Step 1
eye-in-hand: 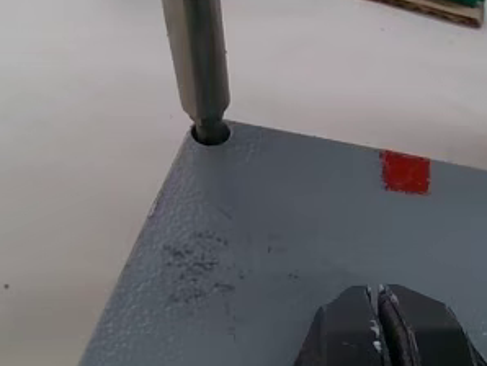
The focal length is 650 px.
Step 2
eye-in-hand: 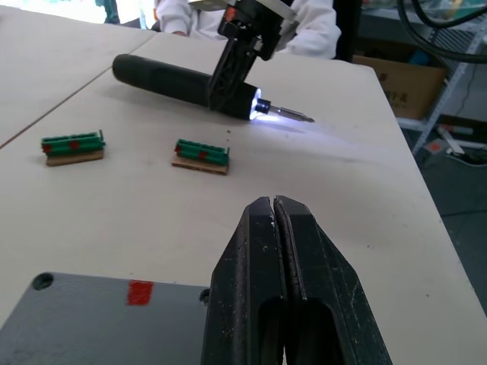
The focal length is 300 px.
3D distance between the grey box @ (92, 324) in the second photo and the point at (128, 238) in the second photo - 10 centimetres
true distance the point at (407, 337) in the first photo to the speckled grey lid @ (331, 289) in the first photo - 3 centimetres
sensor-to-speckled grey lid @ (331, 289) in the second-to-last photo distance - 11 centimetres
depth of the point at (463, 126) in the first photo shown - 22 centimetres
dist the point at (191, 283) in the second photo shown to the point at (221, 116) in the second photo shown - 21 centimetres
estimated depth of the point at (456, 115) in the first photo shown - 22 centimetres
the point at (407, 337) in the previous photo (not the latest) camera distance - 8 centimetres
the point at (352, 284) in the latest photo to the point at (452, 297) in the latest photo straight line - 19 centimetres
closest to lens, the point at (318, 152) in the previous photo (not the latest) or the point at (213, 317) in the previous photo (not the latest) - The point at (213, 317) in the previous photo (not the latest)
